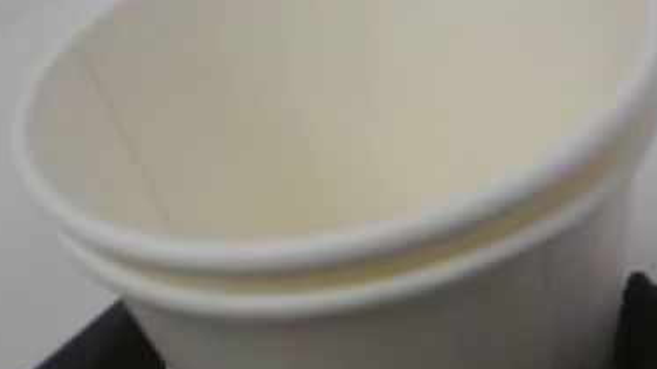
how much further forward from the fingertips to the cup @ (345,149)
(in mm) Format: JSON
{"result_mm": 26}

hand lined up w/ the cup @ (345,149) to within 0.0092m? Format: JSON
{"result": false}

